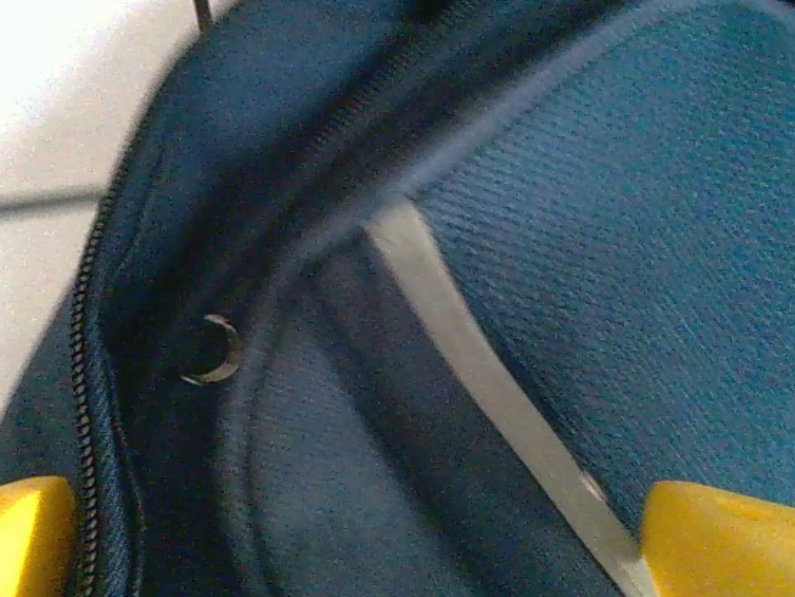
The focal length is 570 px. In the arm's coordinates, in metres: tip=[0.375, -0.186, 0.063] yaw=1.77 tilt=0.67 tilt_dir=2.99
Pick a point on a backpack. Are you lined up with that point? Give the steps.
Backpack: at (447, 267)
Going straight down, the gripper lands at: (333, 492)
Error right in the picture: about 0.017 m
Error up in the picture: about 0.043 m
Picture right, in the arm's axes = (cos(yaw), sin(yaw)) = (cos(1.77), sin(1.77)) = (-0.198, 0.980)
Picture up, in the arm's axes = (-sin(yaw), cos(yaw)) = (-0.980, -0.198)
Move = error right * picture right + error up * picture up = 0.017 * (-0.198, 0.980) + 0.043 * (-0.980, -0.198) = (-0.046, 0.008) m
New position = tip + move = (0.375, -0.186) + (-0.046, 0.008) = (0.329, -0.178) m
Length of the move = sqrt((-0.046)^2 + 0.008^2) = 0.047 m
Lined up (within 0.02 m)? 0.047 >= 0.02, so no
